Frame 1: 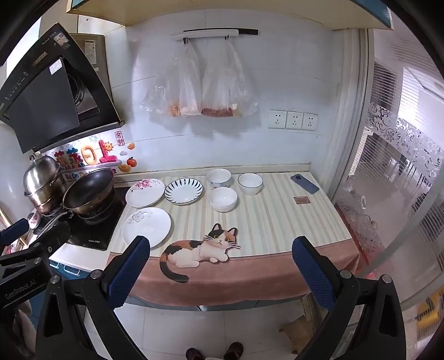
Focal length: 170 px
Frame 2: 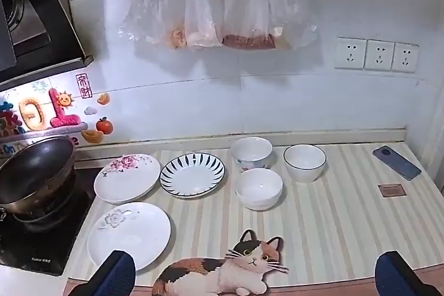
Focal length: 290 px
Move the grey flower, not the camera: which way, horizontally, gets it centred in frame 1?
right
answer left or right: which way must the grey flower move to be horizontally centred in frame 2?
right
